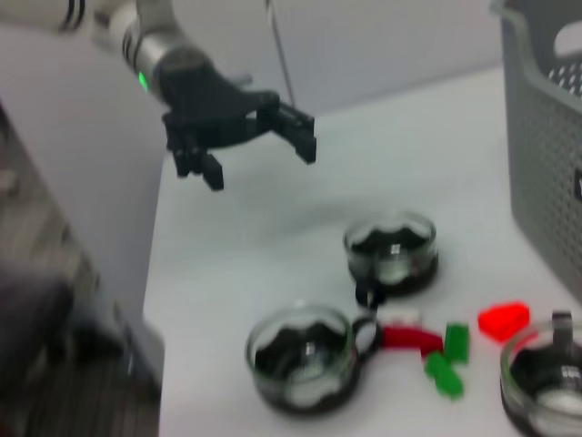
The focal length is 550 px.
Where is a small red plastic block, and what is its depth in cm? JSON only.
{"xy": [502, 320], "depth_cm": 40.3}
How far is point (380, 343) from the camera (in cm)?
41.5
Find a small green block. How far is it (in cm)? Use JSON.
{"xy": [457, 331], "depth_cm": 40.8}
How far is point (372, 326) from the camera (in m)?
0.419
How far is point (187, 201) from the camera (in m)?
0.717
